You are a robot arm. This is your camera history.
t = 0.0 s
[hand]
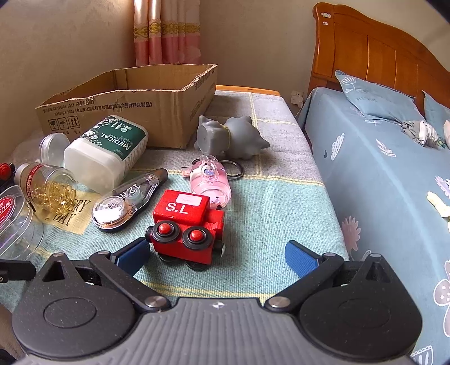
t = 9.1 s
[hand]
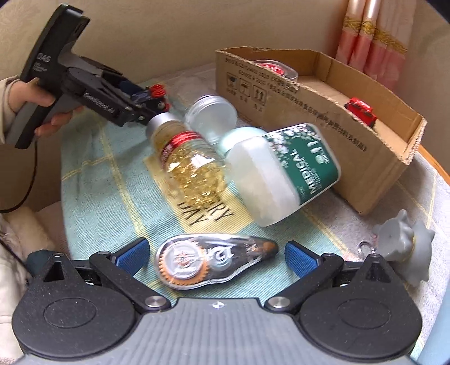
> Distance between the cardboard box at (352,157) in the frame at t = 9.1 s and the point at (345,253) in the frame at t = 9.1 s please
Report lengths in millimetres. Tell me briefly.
About 82 mm apart.
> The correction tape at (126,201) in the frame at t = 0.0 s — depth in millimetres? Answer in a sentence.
The correction tape at (126,201) in the frame at t = 0.0 s sits about 174 mm away.
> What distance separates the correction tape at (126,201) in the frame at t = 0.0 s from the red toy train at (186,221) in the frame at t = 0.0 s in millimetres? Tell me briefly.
Around 73 mm, point to point.
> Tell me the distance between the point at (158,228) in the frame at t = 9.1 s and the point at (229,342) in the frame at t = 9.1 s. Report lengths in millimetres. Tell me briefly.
Looks like 131 mm.
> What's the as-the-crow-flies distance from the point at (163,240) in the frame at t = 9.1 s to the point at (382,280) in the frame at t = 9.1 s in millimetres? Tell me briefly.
About 145 mm apart.
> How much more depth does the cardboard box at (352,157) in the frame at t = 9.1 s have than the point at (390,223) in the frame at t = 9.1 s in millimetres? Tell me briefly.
24 mm behind.
